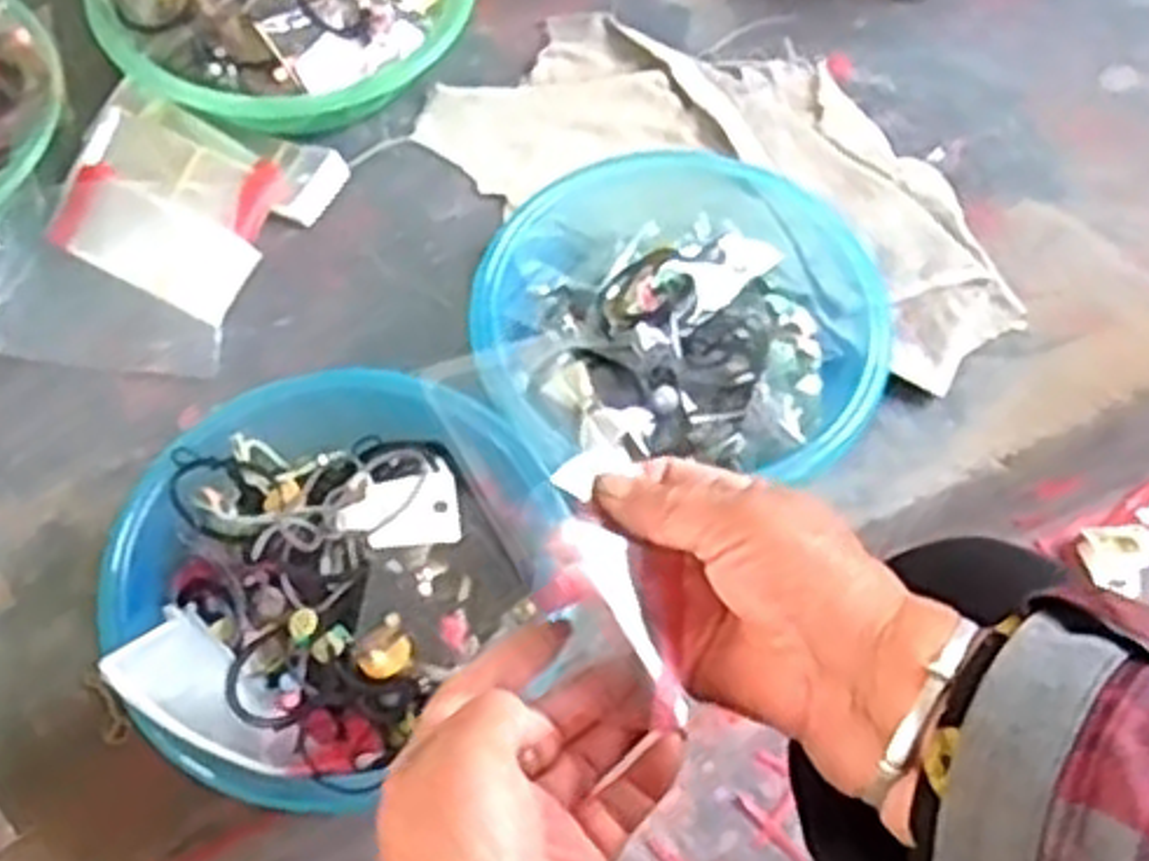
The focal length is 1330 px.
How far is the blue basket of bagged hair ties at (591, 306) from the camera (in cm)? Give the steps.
Edges: (468, 317), (892, 317)
True size ≈ 24.6 cm
Size in pixels = 892 - 468 = 424 px
Distance from the camera = focal length × true size / size in pixels = 1330 × 24.6 / 424 = 77.2 cm
